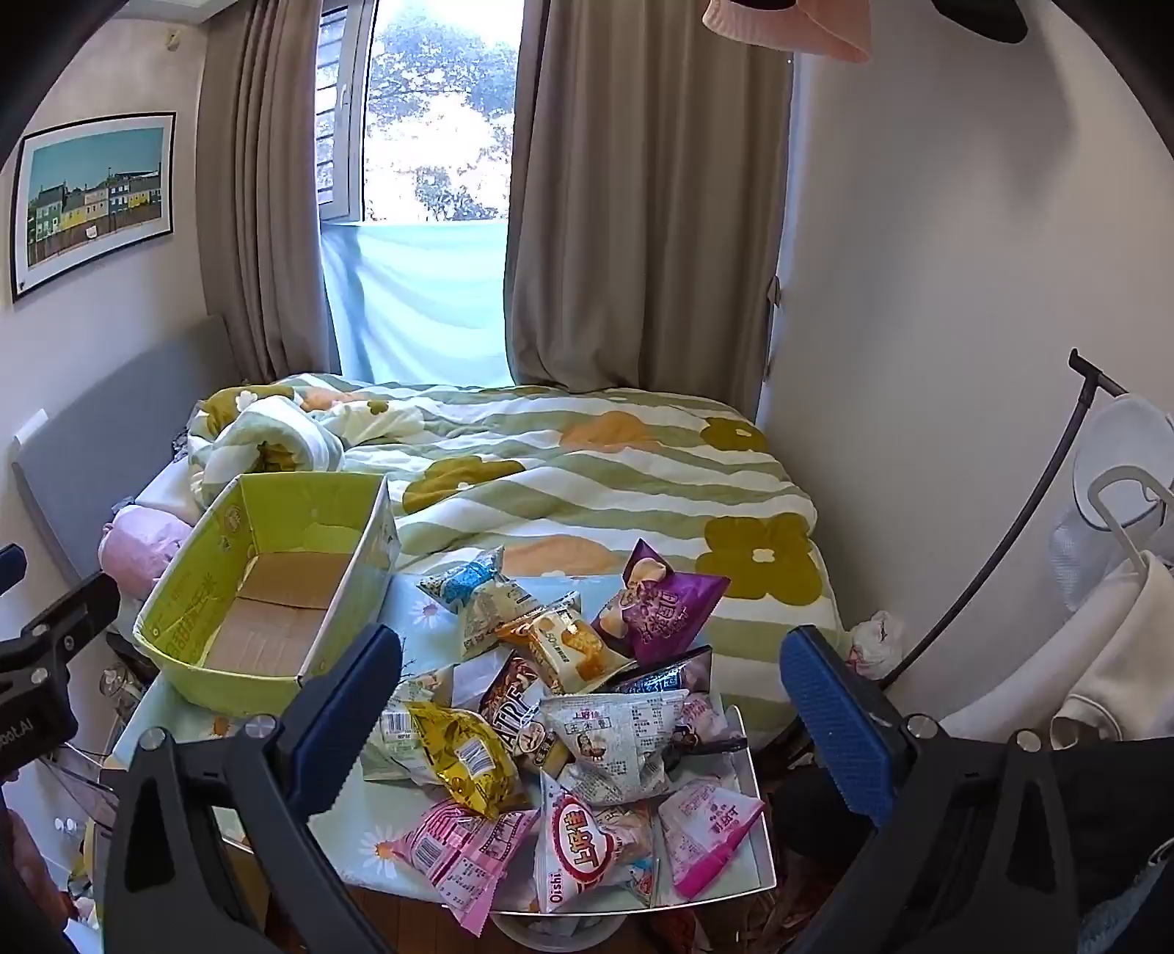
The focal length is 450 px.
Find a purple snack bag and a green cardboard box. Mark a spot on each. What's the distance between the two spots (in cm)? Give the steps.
Purple snack bag: pixel (662, 607), depth ≈ 44.6 cm
Green cardboard box: pixel (283, 571), depth ≈ 52.3 cm
Offset across the image ≈ 50.3 cm
Depth offset = 52.3 - 44.6 = 7.7 cm
Distance = sqrt(offset across the image^2 + depth offset^2) = sqrt(50.3^2 + 7.7^2) = 50.9 cm
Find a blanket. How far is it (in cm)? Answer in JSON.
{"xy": [560, 478], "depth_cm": 99.6}
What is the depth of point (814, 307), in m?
1.13
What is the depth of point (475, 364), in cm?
164.2
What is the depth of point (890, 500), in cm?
84.5
